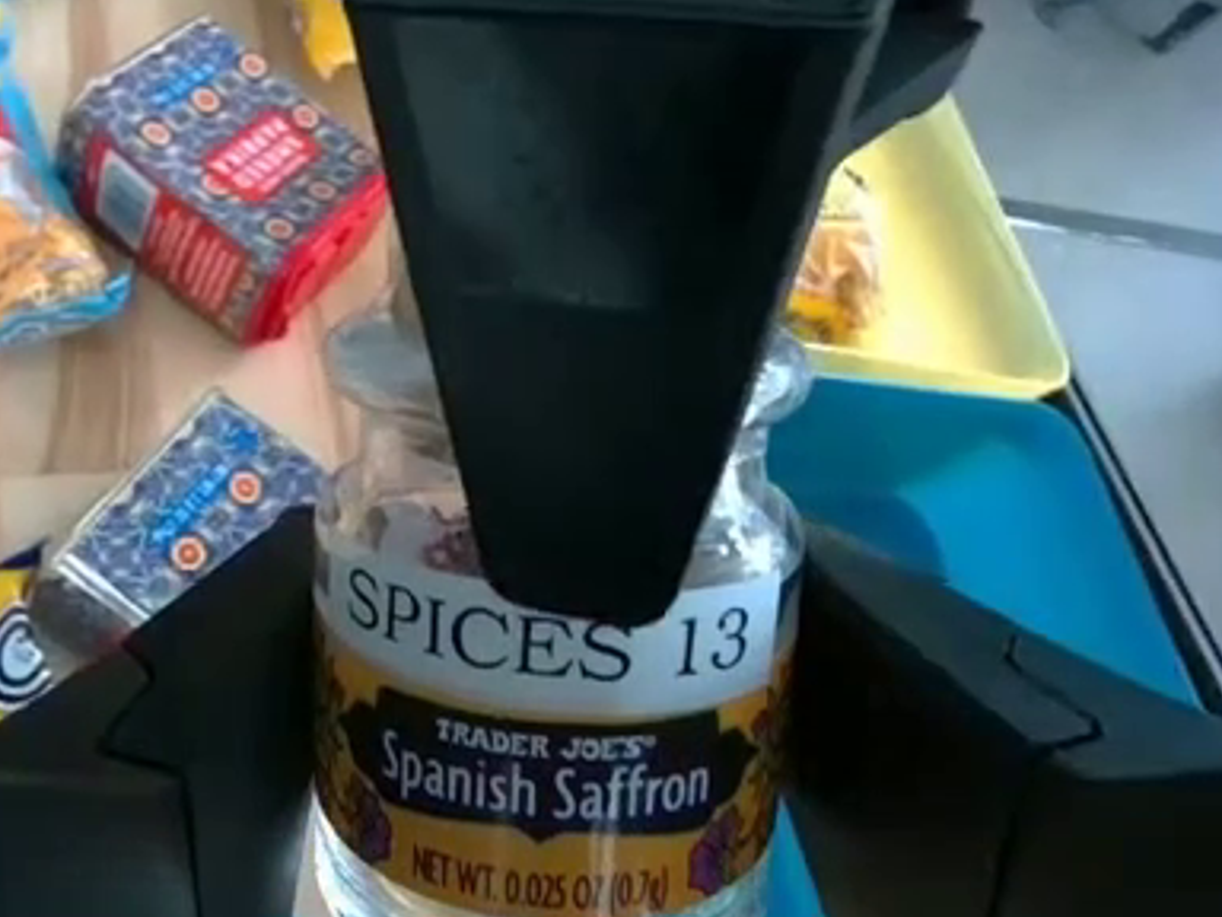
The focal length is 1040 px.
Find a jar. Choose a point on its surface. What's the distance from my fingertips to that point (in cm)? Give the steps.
Where the fingertips would meet: at (559, 564), depth: about 10.9 cm
Jar: at (542, 743), depth: about 7.2 cm
Forward = object depth - fingertip depth = 7.2 - 10.9 = -3.7 cm
Right of the fingertips: about -0.5 cm
Down from the fingertips: about 0.6 cm
Distance = sqrt(forward^2 + right^2 + down^2) = sqrt((-3.7)^2 + (-0.5)^2 + 0.6^2) = 3.8 cm
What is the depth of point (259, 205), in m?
0.30
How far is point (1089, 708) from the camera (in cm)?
6.4
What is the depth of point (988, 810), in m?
0.06
